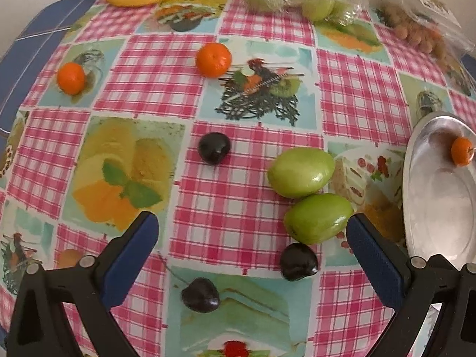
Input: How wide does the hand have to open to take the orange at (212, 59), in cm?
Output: About 4 cm.
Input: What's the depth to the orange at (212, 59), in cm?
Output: About 21 cm.
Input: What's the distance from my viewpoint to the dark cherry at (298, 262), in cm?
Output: About 14 cm.
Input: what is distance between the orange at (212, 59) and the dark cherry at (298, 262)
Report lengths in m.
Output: About 0.19 m.
